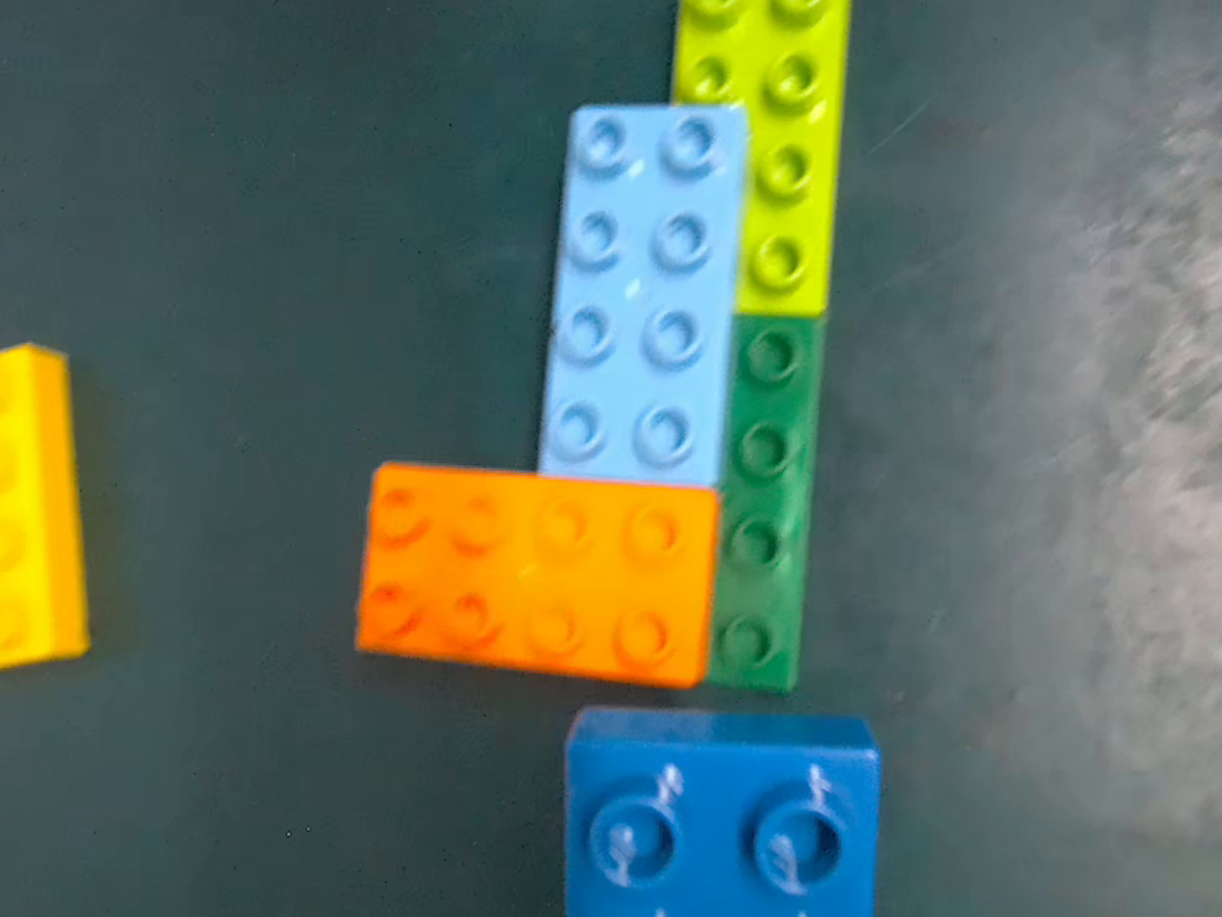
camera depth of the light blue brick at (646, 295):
15 cm
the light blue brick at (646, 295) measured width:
3 cm
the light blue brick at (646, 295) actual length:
6 cm
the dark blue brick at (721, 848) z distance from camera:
8 cm
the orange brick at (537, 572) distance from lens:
14 cm
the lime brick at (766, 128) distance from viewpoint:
15 cm
